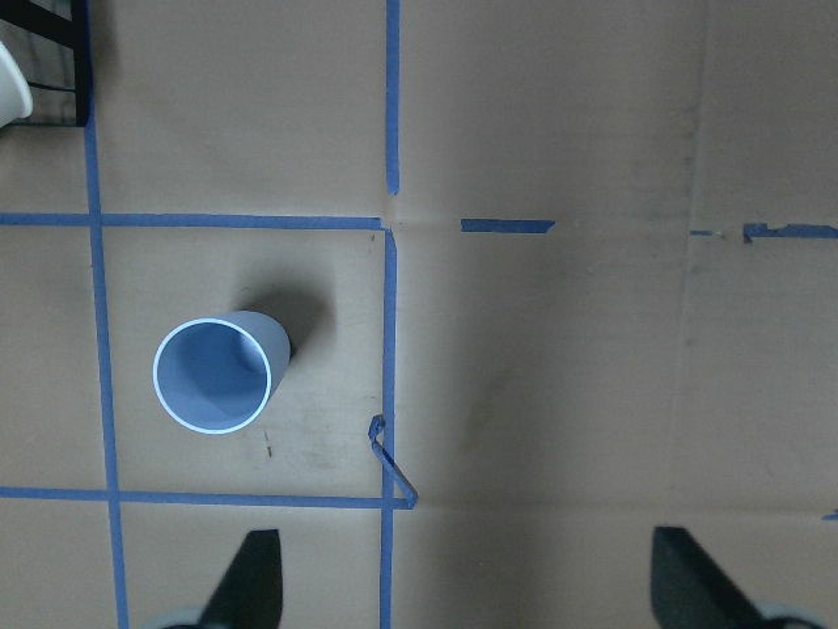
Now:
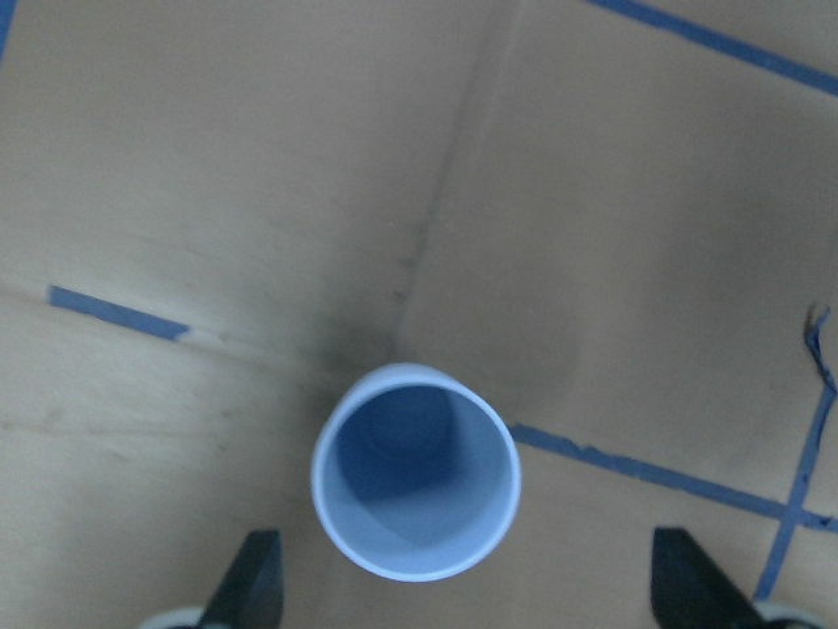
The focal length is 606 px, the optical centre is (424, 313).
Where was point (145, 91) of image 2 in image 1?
[490, 71]
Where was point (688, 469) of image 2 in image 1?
out of view
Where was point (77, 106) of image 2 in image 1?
[450, 95]
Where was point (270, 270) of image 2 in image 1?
[597, 167]
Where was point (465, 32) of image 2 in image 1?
out of view
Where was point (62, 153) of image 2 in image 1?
[447, 129]
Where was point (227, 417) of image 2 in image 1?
[590, 272]
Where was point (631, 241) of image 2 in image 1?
out of view
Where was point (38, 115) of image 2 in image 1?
[427, 109]
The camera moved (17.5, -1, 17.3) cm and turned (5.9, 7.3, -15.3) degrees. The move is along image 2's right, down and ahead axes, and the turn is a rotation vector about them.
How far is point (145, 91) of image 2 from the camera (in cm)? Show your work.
Match in image 1: (490, 71)
Lens distortion: small
Corrected for the turn = (490, 71) rotated by (-5.9, -7.3, 15.3) degrees = (463, 157)
Parallax in x = 463 - 145 = 318 px
Pixels from centre = 463 - 424 = 39 px
Depth = (focal length * move right - pixels from centre * move ahead) / parallax = (606 * 17.5 - 39 * 17.3) / 318 = (10605 - 674.7) / 318 = 9930.3 / 318 = 31.2 cm
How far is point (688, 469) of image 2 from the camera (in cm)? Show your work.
Match in image 1: out of view, so can't triangulate
Depth by eye ~ 34.5 cm
